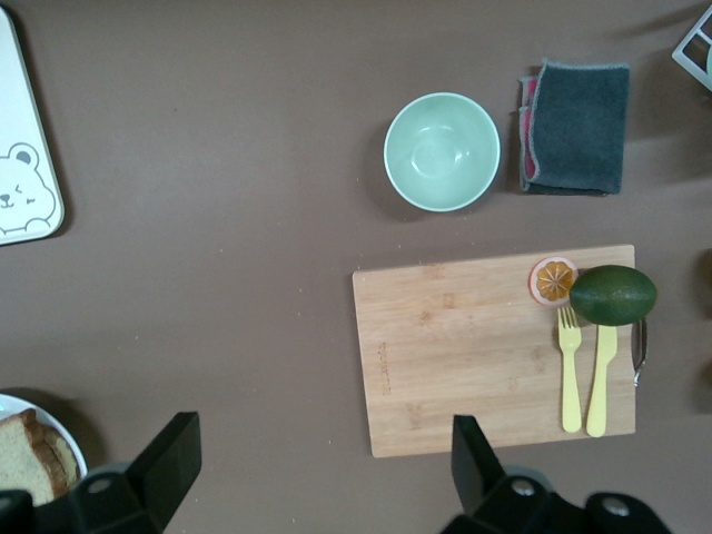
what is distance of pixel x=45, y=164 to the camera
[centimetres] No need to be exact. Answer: 50 cm.
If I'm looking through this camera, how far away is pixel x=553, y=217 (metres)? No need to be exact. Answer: 0.50 m.
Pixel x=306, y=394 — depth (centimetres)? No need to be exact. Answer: 54 cm.
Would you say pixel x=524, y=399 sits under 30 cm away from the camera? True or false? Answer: False.
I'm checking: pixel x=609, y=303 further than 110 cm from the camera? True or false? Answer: False.
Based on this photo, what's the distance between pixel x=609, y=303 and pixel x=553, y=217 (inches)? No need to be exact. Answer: 5 in.
